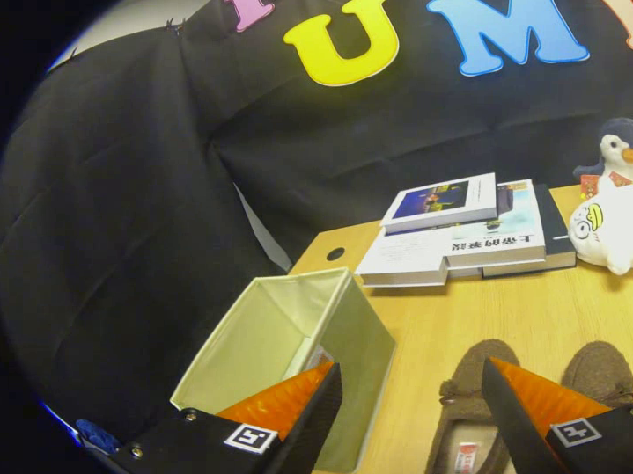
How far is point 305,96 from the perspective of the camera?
2.510 feet

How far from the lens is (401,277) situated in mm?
434

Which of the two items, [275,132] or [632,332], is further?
[275,132]

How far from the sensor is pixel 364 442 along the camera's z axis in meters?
0.27

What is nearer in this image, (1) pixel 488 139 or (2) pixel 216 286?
(1) pixel 488 139

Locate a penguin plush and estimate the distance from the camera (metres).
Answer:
[623, 150], 0.233 metres

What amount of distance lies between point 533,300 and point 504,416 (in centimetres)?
32.1

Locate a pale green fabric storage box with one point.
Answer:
(298, 348)

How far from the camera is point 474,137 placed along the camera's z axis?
624 mm

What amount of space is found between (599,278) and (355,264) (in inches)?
20.06

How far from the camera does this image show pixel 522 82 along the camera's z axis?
0.47 meters

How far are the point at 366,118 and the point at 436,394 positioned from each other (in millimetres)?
749

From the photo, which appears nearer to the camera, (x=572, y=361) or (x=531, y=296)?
(x=572, y=361)

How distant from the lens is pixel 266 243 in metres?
1.19

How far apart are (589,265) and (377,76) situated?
69.9 centimetres

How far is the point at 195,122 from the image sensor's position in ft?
3.14

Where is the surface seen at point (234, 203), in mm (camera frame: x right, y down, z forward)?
(-321, -145, 1081)

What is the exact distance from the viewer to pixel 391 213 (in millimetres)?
580

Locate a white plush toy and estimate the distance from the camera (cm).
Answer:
(626,229), 21.0 cm

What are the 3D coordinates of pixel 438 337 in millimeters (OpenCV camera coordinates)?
(164, 163, 356)
